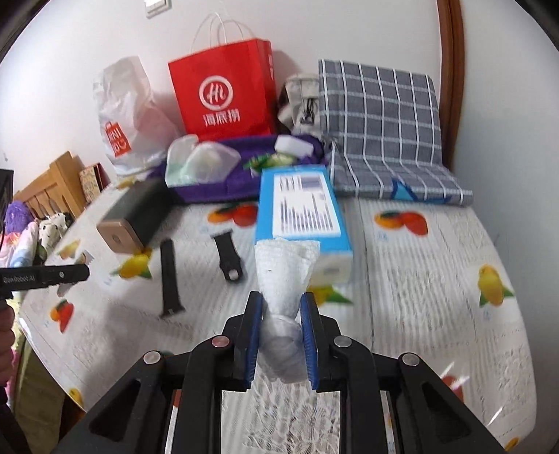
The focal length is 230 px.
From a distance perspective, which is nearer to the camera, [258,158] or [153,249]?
[153,249]

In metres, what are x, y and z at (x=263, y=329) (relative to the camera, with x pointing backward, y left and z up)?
(-0.101, 0.008, -0.049)

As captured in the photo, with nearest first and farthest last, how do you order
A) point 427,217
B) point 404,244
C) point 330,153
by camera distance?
point 404,244
point 427,217
point 330,153

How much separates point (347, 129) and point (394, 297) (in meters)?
0.323

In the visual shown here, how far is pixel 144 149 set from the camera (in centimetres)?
47.8

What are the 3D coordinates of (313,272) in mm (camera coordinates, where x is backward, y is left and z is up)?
(-208, -33, -43)

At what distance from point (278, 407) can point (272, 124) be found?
53.2 cm

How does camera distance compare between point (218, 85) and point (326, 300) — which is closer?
point (326, 300)

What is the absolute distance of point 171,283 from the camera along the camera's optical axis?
0.246 meters

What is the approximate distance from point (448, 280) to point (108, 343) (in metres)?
0.413

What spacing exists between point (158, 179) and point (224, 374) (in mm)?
357

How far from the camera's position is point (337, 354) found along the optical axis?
6.6 cm

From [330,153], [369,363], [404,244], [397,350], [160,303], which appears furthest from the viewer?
[330,153]

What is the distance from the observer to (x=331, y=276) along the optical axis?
213mm

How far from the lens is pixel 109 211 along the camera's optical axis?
0.933 feet

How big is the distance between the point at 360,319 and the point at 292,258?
0.115 meters

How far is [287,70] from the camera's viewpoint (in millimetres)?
491

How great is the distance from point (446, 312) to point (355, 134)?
0.348m

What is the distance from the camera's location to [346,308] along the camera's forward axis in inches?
8.00

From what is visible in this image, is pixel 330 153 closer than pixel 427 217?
No

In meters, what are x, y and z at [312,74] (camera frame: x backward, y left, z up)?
(-0.410, -0.070, 0.339)

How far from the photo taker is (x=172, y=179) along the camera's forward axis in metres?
0.402

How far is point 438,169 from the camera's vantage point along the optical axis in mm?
354
